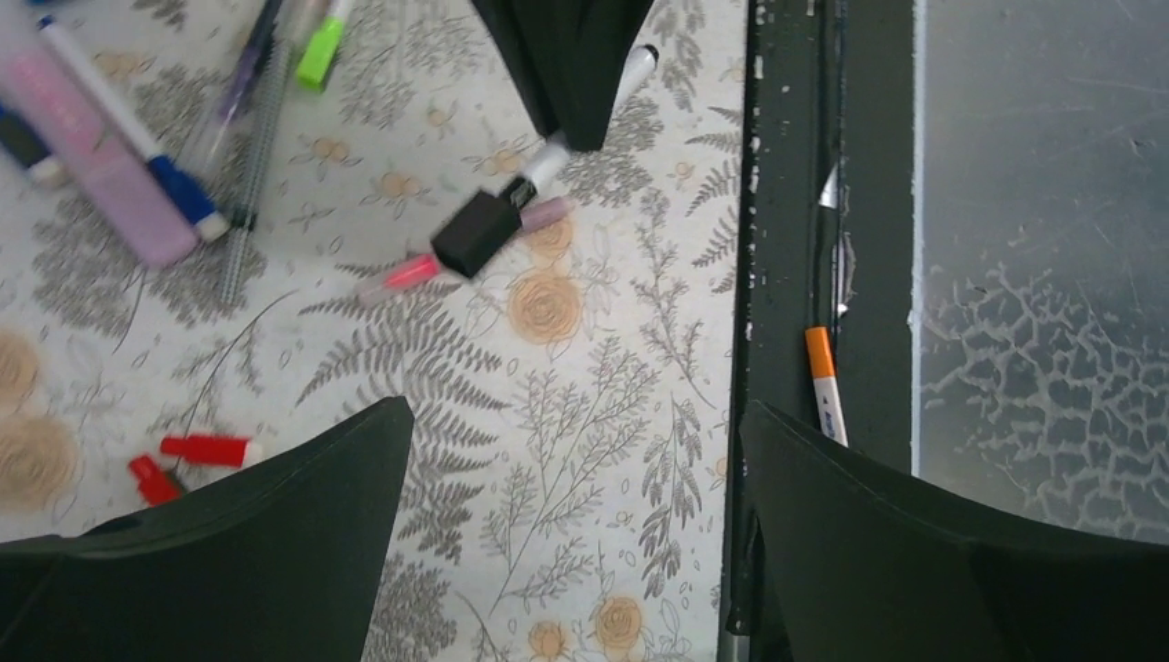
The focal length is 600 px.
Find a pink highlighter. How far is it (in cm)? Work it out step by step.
Pixel: (110, 175)
Endpoints: (61, 160), (107, 123)
Apparent size = sqrt((107 - 61)^2 + (160 - 123)^2) = 59 px
Physical size: about 2.4 cm
Depth = focal length * physical size / apparent size = 600 * 2.4 / 59 = 24.4 cm
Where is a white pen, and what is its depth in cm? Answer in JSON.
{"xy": [177, 182], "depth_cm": 26.1}
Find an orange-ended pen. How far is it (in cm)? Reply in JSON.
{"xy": [826, 386], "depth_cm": 35.0}
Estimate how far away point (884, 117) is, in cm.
38.6
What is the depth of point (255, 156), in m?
0.277
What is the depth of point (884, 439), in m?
0.371
